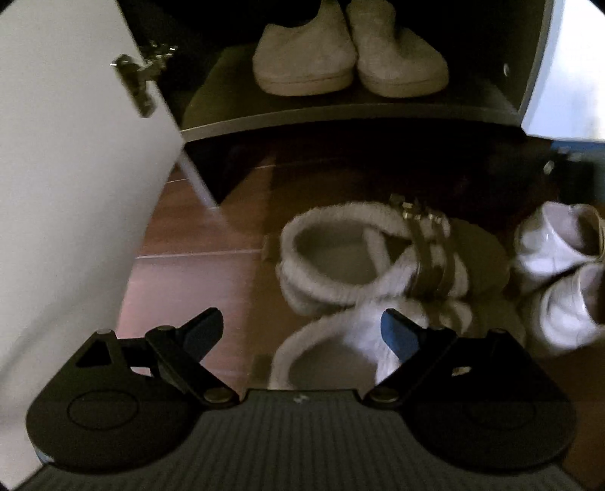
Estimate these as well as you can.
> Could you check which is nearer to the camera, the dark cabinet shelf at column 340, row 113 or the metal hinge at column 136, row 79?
The metal hinge
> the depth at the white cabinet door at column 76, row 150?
5.4 inches
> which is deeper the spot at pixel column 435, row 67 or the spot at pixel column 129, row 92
The spot at pixel column 435, row 67
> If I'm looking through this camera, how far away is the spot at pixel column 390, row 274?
7.6 inches
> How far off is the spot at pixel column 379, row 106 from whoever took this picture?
9.8 inches
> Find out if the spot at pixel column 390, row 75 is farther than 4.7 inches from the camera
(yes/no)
Yes
